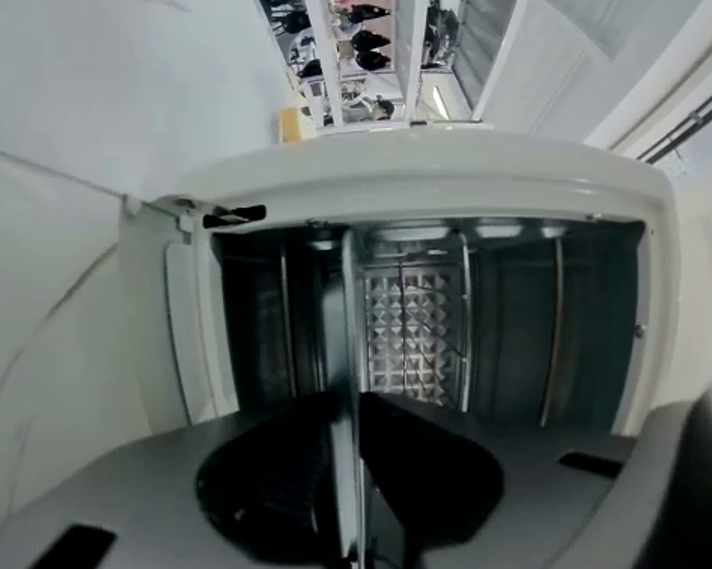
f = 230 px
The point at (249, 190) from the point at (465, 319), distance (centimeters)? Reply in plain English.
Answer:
The 3D distance between the point at (249, 190) and the point at (465, 319) comes to 32.9cm.
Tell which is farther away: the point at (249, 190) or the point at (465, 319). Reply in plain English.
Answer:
Between the point at (249, 190) and the point at (465, 319), the more distant from the lens is the point at (465, 319).
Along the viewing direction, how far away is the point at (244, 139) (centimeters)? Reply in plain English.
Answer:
The point at (244, 139) is at a depth of 16.7cm.
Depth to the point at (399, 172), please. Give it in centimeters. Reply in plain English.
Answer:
The camera is separated from the point at (399, 172) by 7.2cm.
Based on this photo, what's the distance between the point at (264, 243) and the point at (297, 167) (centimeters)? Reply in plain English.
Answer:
From the point at (264, 243) to the point at (297, 167) it is 5.6cm.
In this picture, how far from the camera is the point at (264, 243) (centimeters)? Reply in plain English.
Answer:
The camera sees the point at (264, 243) at a depth of 11.6cm.
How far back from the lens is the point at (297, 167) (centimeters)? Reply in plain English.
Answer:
From where the picture was taken, the point at (297, 167) is about 7.3cm away.
